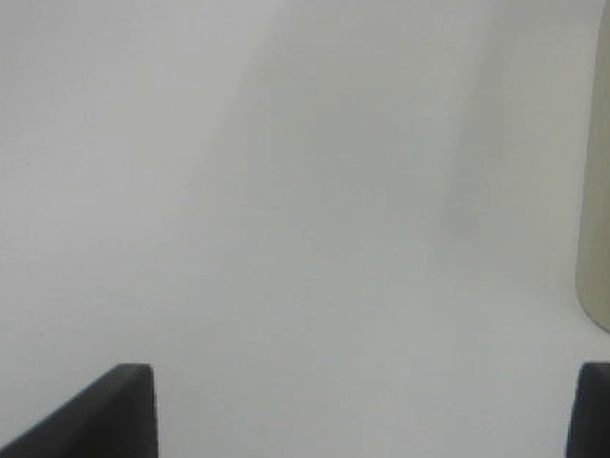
What's the range from the camera to pixel 190,186 in mm? Answer: 475 millimeters
Check whether pixel 272,457 lies at a greater depth than pixel 375,221. Yes or no? Answer: no
how far is it pixel 480,413 to pixel 190,186
Report lengths in mm. Answer: 229 millimeters
Can you tell how far pixel 279,34 is from the camera in mm? Answer: 573 millimeters
What's the as-the-crow-flies distance from pixel 272,457 to pixel 279,34 in mm? Answer: 338 millimeters
